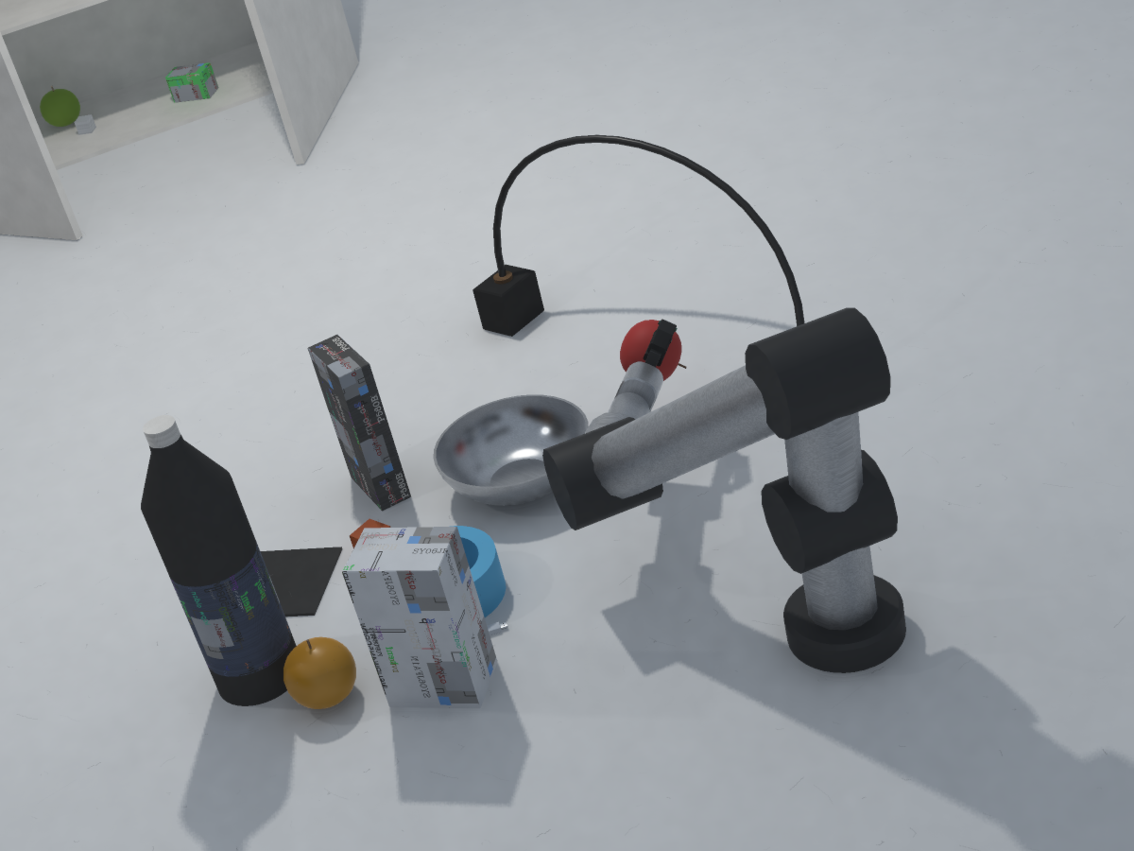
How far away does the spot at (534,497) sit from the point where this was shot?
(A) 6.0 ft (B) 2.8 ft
(A) 6.0 ft
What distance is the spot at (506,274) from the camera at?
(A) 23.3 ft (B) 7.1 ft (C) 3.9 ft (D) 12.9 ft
(B) 7.1 ft
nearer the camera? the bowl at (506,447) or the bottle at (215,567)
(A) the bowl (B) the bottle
(B) the bottle
